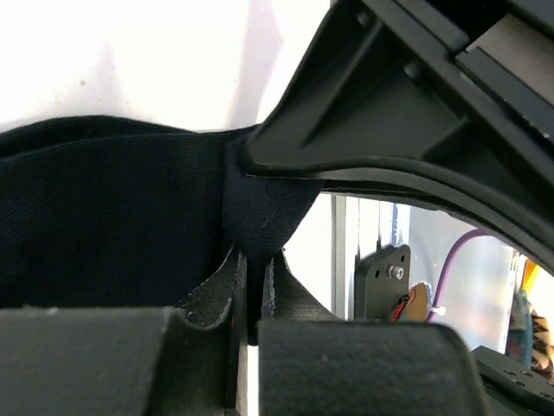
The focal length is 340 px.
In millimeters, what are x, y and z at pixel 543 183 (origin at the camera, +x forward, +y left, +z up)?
(65, -52, 5)

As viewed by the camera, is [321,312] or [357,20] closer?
[321,312]

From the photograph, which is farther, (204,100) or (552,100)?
(204,100)

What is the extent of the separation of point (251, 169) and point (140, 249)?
55 millimetres

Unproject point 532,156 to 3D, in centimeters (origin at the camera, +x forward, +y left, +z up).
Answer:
(6.4, -4.9, 1.0)

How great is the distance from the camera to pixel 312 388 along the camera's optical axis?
2.9 centimetres

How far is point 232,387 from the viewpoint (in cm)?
7.1

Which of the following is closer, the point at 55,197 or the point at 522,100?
the point at 522,100

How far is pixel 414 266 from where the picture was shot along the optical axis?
1.057ft

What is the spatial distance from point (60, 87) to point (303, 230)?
14.3 cm

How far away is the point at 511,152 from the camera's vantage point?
69 millimetres

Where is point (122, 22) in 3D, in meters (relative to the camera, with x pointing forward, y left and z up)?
(0.122, 0.056, 0.069)

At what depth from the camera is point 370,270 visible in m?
0.257

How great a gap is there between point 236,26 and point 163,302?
0.129 m

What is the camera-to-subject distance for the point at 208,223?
152mm

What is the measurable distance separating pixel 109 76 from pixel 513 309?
3.266 ft

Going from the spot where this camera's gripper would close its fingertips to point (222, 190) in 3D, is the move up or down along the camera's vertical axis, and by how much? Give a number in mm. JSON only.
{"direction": "up", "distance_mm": 27}

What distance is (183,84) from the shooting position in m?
0.142

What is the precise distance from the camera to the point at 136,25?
12.6 cm

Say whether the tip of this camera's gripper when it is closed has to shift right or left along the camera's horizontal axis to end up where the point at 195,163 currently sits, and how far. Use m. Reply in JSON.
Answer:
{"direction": "left", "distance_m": 0.028}

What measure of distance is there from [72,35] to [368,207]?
0.675 feet

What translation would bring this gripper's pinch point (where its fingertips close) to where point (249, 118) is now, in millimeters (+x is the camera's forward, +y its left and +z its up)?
(20, 7, 63)

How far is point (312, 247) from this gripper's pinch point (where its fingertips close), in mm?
76

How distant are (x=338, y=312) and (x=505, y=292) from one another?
53.8cm

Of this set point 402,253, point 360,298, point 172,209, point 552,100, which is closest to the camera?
point 552,100

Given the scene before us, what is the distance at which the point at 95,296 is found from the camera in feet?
0.415

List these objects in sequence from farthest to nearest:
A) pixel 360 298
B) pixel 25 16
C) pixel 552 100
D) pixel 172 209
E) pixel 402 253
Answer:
pixel 402 253 → pixel 360 298 → pixel 172 209 → pixel 25 16 → pixel 552 100
